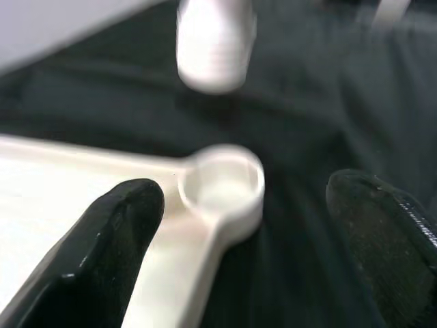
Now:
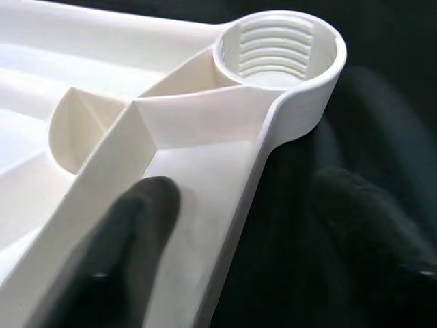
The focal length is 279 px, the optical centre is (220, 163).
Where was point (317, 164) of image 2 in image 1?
[257, 250]
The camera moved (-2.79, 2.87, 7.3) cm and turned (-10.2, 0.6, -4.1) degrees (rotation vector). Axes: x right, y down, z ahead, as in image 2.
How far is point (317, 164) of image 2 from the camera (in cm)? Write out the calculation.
Match in image 1: (257, 250)
Lens distortion: small
With the camera's turn undone = (257, 250) rotated by (10.2, -0.6, 4.1) degrees = (248, 200)
Parallax in x = 248 - 317 = -69 px
Pixels from centre = 248 - 220 = 28 px
Depth = (focal length × move right - pixels from centre × move ahead) / parallax = (279 × (-2.79) - 28 × 7.3) / (-69) = (-778.41 - 204.4) / (-69) = -982.81 / (-69) = 14.2 cm
